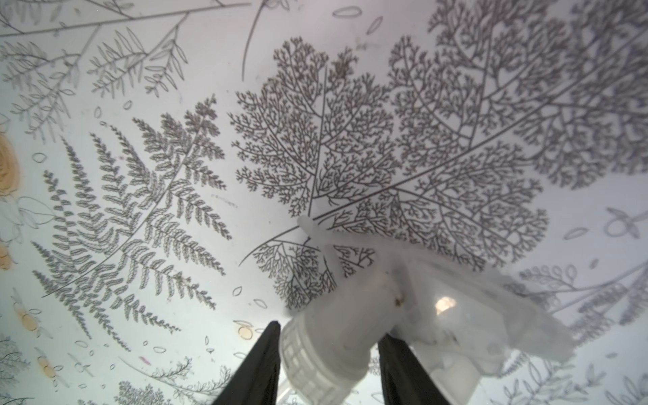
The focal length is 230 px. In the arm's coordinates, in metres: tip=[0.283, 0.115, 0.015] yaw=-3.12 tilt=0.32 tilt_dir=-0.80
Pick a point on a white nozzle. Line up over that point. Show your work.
White nozzle: at (350, 316)
Where the gripper would land: (328, 333)
Gap right in the image ≈ 0.009 m
Gap up in the image ≈ 0.019 m
Image right, in the arm's axes = (cos(yaw), sin(yaw)) = (cos(-3.12), sin(-3.12)) = (-1.000, -0.022)
Image up, in the arm's axes = (-sin(yaw), cos(yaw)) = (0.022, -1.000)
Move = gap right · image right + gap up · image up = 0.009 · (-1.000, -0.022) + 0.019 · (0.022, -1.000) = (-0.009, -0.019) m
Target = tip + move = (0.283, 0.115) + (-0.009, -0.019) = (0.274, 0.096) m
Length of the move = √((-0.009)² + (-0.019)²) = 0.021 m
Lined up before moving (within 0.02 m)? 0.021 ≥ 0.02, so no
